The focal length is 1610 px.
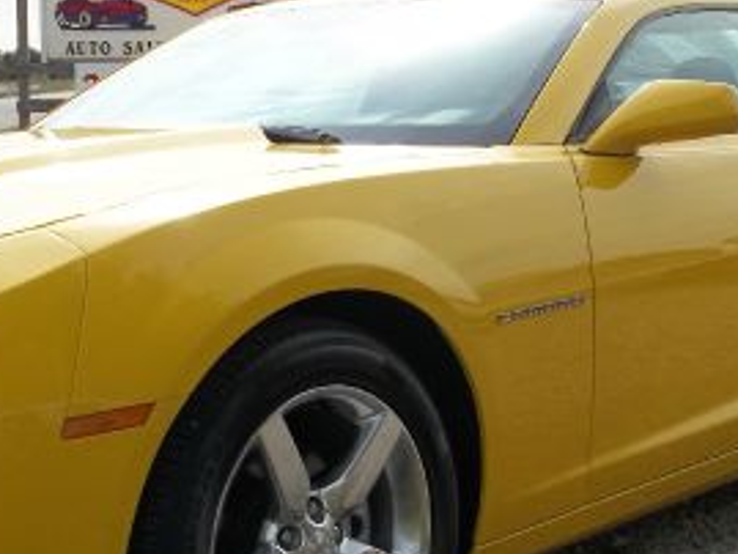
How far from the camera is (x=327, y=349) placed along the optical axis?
2686 millimetres

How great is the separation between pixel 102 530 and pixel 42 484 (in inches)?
5.4

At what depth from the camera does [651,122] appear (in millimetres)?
3267

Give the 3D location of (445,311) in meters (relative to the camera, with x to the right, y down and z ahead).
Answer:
(0.14, 0.06, 2.89)

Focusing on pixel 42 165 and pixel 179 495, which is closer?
pixel 179 495

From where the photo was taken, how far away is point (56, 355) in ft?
7.54

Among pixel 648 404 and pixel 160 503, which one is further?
pixel 648 404

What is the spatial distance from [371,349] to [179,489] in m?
0.48

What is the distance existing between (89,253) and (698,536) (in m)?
2.18

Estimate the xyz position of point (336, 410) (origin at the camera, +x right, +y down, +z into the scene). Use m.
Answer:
(-0.06, 0.23, 2.80)

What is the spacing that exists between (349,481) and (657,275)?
935 millimetres

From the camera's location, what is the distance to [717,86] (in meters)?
3.28

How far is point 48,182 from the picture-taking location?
2837 millimetres

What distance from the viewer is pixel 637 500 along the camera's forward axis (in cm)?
344

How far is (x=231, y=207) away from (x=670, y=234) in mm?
1155

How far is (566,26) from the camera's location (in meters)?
3.61

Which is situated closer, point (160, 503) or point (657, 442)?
point (160, 503)

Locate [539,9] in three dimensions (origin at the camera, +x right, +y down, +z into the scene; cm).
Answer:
(39, -61, 372)

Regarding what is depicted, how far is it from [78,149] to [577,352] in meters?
1.08

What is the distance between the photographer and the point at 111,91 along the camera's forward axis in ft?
13.7

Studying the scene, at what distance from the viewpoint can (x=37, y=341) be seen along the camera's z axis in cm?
228
